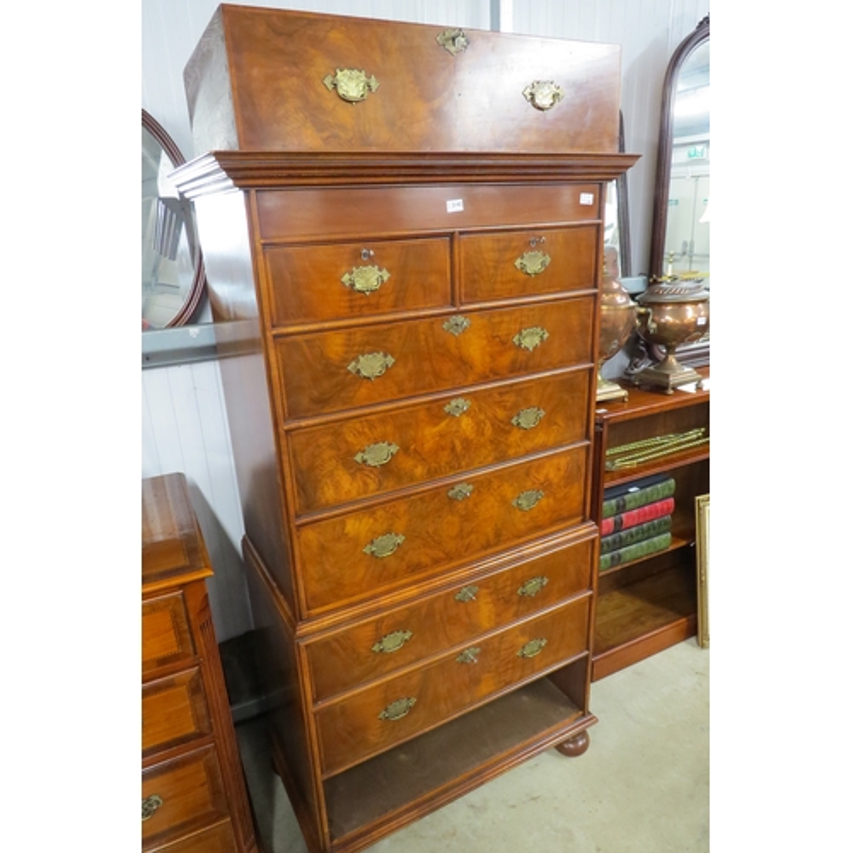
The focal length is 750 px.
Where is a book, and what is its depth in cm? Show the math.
Location: (637, 516)
Endpoints: (599, 529), (674, 502)
Apparent size = √((674 - 599)² + (529 - 502)²) = 80 px
Physical size ≈ 27.9 cm
Depth = focal length · physical size / apparent size = 750 · 27.9 / 80 = 261.6 cm
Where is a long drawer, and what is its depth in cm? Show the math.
Location: (430, 355)
Endpoints: (280, 372), (591, 328)
Apparent size = √((591 - 280)² + (372 - 328)²) = 314 px
Physical size ≈ 71.3 cm
Depth = focal length · physical size / apparent size = 750 · 71.3 / 314 = 170.3 cm
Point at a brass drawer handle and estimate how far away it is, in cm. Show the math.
Location: (350, 84)
Endpoints: (323, 81), (377, 87)
Apparent size = √((377 - 323)² + (87 - 81)²) = 54 px
Physical size ≈ 10.8 cm
Depth = focal length · physical size / apparent size = 750 · 10.8 / 54 = 150.0 cm
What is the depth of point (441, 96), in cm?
157.1
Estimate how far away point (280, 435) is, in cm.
161.6
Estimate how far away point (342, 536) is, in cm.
173.9
